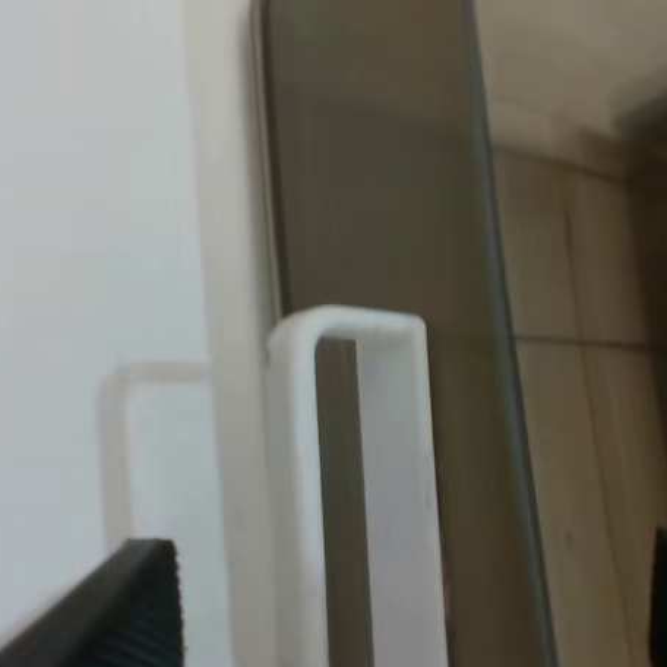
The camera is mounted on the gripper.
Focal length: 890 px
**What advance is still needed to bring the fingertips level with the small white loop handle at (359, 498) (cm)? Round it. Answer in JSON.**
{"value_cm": 13}

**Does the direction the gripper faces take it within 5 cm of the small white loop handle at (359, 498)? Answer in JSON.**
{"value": false}

